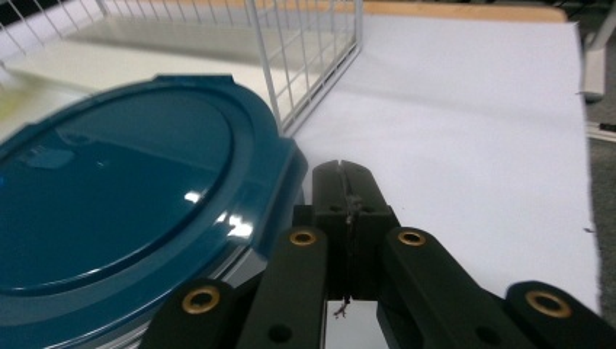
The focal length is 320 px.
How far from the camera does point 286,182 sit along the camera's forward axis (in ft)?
0.340

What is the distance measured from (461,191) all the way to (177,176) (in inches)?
6.00

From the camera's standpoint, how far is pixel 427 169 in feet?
0.648

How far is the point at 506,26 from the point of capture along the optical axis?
0.316m

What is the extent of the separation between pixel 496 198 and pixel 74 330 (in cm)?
19.4

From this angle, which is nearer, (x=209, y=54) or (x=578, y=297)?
(x=578, y=297)

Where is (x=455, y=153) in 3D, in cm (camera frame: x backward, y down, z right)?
(-20.4, -1.3, 9.6)

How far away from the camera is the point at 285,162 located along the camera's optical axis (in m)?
0.102

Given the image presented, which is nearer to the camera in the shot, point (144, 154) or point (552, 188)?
point (144, 154)

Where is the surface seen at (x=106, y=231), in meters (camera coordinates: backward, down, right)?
(-0.105, 0.019, -0.067)

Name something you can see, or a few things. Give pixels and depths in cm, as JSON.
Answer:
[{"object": "lid", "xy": [124, 197], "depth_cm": 11.6}]

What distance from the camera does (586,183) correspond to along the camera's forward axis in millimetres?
176

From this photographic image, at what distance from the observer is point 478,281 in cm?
14.6

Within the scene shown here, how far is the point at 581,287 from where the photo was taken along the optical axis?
139 millimetres

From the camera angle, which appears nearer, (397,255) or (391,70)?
(397,255)

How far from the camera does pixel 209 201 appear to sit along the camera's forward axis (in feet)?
0.370

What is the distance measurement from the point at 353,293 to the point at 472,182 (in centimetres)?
13.9

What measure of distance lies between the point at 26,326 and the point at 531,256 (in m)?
0.196
